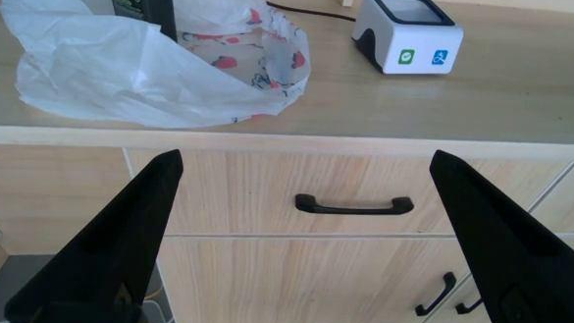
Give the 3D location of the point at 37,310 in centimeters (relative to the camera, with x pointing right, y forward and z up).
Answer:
(-4.9, 6.2, -3.0)

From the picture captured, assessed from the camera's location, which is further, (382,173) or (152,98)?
(382,173)

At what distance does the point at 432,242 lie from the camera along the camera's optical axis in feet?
1.294

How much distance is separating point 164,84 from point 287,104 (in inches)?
4.06

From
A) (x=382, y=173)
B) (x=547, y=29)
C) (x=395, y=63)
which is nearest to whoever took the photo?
(x=382, y=173)

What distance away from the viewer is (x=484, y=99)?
36.6cm

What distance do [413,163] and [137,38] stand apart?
0.797 ft

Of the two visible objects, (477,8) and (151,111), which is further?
(477,8)

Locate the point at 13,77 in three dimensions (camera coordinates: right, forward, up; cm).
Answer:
(-25.8, 30.1, 8.0)

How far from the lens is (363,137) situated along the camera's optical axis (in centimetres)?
27.5

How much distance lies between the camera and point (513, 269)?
0.268 ft

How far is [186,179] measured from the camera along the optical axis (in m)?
0.291

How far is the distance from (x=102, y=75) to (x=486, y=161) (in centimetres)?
33.0

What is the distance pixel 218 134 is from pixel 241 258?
0.626 feet

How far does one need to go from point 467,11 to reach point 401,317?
24.23 inches

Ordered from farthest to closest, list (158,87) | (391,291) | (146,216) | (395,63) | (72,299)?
(391,291), (395,63), (158,87), (146,216), (72,299)

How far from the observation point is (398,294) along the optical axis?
19.25 inches

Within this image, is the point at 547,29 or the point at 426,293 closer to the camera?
the point at 426,293

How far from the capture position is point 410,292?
0.489 m

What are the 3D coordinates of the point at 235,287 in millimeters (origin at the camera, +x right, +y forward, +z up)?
(-72, 444, -176)

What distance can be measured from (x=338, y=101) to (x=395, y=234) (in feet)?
0.562

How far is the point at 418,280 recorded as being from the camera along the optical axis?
0.462 meters

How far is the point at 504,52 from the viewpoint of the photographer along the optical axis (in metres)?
0.499
